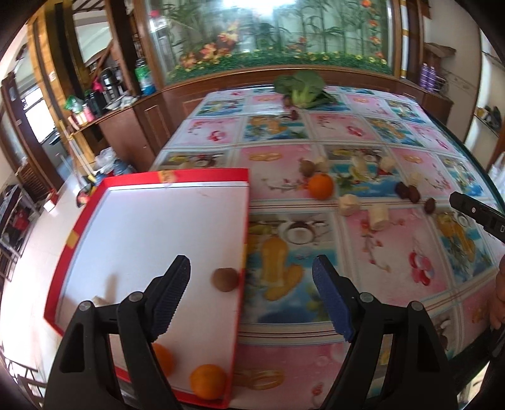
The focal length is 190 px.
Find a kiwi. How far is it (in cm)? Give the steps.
Pixel: (225, 279)
Endpoints: (210, 280), (239, 280)
Span in pixels = 239 - 210 = 29 px
Actual span ≈ 2.6 cm
Depth = focal length * actual span / span in pixels = 190 * 2.6 / 29 = 17.0 cm
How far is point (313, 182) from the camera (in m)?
0.225
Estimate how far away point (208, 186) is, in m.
0.269
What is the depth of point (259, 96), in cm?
51.7
